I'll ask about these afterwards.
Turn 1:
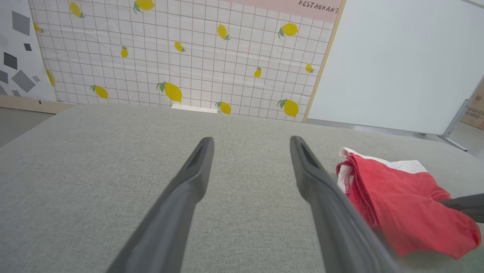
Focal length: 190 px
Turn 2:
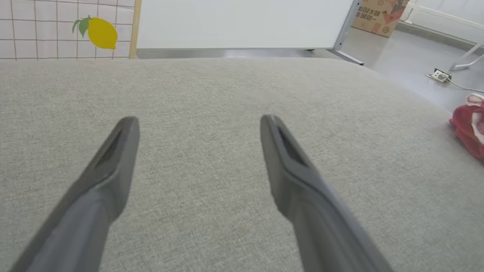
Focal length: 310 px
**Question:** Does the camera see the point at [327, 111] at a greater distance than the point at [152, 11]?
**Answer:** No.

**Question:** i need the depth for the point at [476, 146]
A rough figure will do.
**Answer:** 396 millimeters.

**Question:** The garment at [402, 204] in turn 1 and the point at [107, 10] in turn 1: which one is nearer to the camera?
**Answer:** The garment at [402, 204] in turn 1.

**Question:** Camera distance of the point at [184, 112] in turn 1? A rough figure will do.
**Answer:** 430 millimeters.

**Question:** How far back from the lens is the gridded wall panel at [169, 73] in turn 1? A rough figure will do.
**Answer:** 864 millimeters.

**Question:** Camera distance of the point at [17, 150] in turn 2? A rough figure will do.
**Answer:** 177 millimeters.

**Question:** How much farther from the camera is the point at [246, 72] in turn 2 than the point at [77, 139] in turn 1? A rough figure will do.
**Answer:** 91 millimeters.

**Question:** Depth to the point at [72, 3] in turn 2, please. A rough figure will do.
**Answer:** 655 millimeters.

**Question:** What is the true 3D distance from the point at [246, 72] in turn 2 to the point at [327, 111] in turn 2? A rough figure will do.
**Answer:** 108 millimeters.

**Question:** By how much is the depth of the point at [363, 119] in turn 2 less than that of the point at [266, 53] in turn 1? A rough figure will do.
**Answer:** 455 millimeters.

